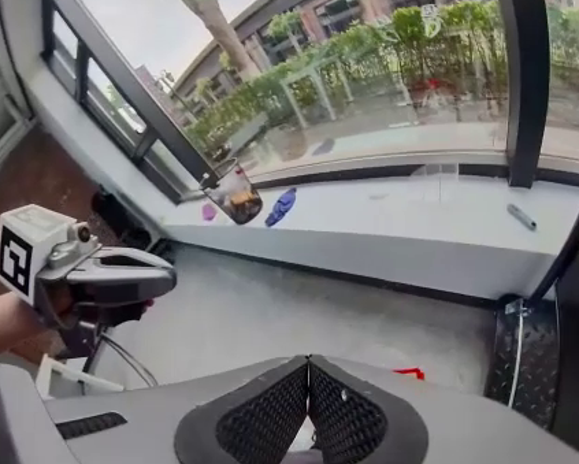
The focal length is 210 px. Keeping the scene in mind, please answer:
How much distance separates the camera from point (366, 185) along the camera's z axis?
0.76 metres

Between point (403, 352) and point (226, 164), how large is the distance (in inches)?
44.19

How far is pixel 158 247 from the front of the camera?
95.19 inches

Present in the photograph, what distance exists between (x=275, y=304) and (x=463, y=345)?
883 millimetres

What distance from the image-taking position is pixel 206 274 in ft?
5.39

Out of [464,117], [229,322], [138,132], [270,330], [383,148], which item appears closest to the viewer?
[464,117]

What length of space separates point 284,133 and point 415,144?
60.2cm

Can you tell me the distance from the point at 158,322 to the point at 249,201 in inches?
57.03

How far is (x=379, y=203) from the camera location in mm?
665

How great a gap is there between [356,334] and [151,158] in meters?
2.23

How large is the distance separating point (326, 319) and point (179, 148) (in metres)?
1.33

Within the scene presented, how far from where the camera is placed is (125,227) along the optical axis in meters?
1.99

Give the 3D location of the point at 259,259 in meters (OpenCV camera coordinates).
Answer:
(-0.207, 0.185, 1.407)

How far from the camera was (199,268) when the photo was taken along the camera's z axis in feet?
5.76

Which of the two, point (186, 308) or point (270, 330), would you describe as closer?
point (270, 330)

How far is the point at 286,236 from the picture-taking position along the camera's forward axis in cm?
87.7

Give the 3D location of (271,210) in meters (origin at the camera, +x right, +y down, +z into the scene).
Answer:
(-0.085, -0.105, 0.995)

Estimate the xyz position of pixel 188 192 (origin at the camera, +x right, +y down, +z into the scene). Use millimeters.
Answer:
(-1042, -423, 2056)

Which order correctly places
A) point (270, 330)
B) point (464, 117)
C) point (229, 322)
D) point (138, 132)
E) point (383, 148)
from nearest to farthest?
point (464, 117)
point (383, 148)
point (270, 330)
point (229, 322)
point (138, 132)

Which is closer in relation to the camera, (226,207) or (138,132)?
(226,207)

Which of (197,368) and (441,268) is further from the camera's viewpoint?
(197,368)

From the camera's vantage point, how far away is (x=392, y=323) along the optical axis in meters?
0.71

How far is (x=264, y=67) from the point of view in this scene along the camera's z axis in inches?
29.73
